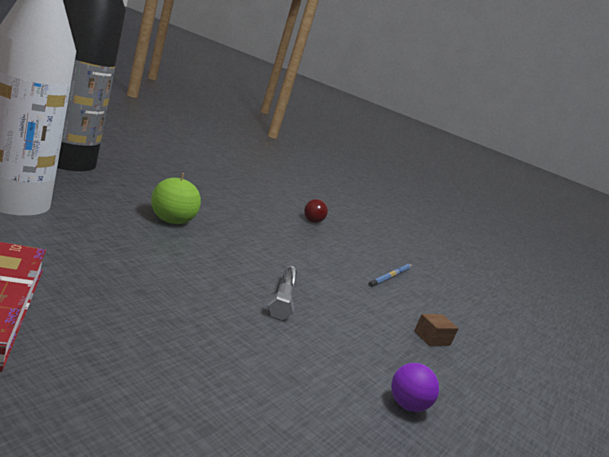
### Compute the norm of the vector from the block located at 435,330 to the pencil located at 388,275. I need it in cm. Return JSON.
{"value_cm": 16.4}

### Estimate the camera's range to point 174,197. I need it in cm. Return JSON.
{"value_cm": 67.5}

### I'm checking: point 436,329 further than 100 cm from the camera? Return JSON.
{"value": false}

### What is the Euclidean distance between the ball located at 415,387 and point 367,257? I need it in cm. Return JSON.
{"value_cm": 37.2}

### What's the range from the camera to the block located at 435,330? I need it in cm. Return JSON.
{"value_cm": 60.8}

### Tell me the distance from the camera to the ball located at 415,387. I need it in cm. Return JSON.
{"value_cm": 46.5}

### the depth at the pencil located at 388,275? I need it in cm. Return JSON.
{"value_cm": 76.1}

